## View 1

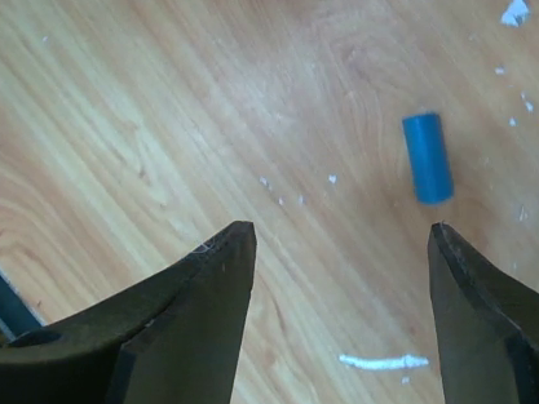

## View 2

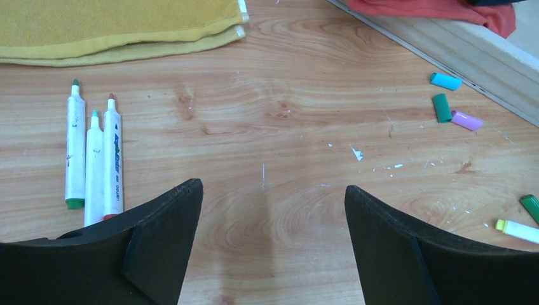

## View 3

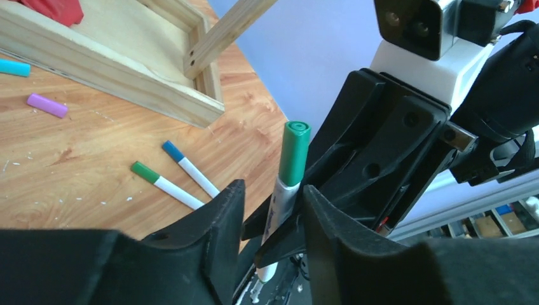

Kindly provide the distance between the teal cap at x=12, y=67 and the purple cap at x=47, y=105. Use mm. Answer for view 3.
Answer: 43 millimeters
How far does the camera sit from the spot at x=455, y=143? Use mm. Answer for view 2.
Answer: 282 millimeters
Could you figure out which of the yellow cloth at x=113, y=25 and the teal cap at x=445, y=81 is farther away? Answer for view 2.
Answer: The teal cap
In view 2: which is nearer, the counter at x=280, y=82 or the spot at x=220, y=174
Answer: The spot at x=220, y=174
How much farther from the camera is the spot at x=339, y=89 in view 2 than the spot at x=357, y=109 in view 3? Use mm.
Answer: 123 millimeters
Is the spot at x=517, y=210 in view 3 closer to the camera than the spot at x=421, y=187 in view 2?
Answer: No
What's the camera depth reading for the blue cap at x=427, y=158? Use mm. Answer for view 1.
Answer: 183 millimeters
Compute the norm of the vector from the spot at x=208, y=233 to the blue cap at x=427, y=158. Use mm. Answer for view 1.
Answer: 89 millimeters
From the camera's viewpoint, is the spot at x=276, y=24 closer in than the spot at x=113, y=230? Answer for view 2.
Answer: No
